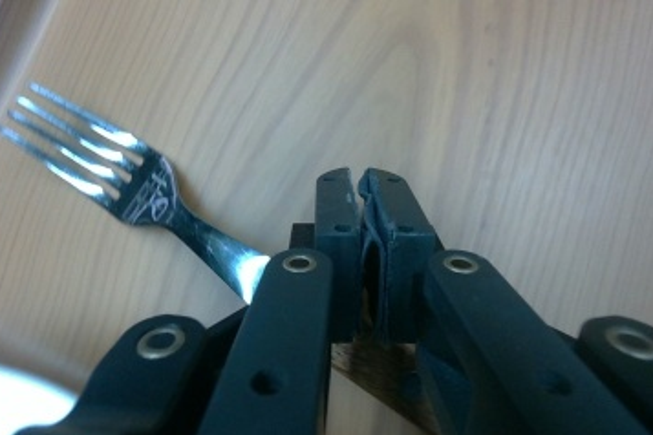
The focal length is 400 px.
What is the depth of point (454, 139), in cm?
11.1
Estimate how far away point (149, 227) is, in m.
0.121
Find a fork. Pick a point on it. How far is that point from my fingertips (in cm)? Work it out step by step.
Where the fingertips would meet: at (367, 242), depth ≈ 11.2 cm
Fork: at (103, 159), depth ≈ 12.8 cm
Ahead = object depth - fingertip depth = 12.8 - 11.2 = 1.6 cm
Right of the fingertips ≈ -8.4 cm
Down from the fingertips ≈ -2.6 cm
Straight-line distance = √(ahead² + right² + down²) = √(1.6² + (-8.4)² + (-2.6)²) = 8.9 cm
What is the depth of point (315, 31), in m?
0.125
